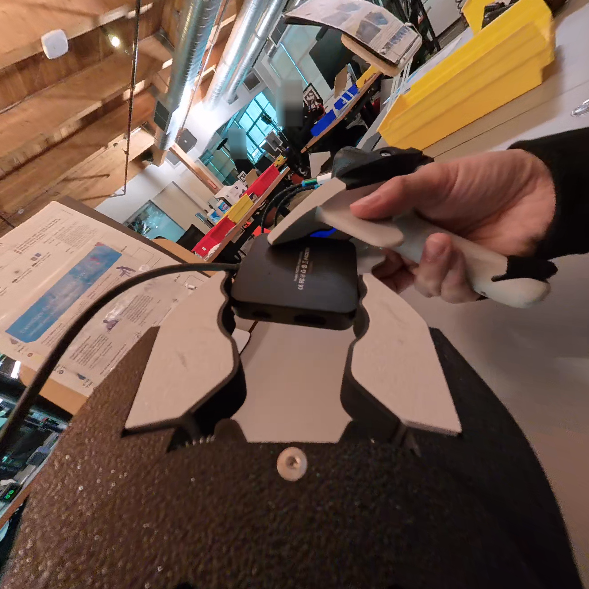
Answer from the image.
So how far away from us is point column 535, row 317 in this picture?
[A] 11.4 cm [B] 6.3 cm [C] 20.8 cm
[C] 20.8 cm
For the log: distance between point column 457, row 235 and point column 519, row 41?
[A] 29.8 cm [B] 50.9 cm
[B] 50.9 cm
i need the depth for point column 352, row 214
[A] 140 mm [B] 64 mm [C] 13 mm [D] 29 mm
[A] 140 mm
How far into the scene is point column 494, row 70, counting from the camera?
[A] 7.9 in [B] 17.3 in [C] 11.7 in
[B] 17.3 in
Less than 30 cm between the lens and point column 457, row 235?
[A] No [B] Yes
[B] Yes
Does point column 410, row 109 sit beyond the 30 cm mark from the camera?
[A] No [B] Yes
[B] Yes
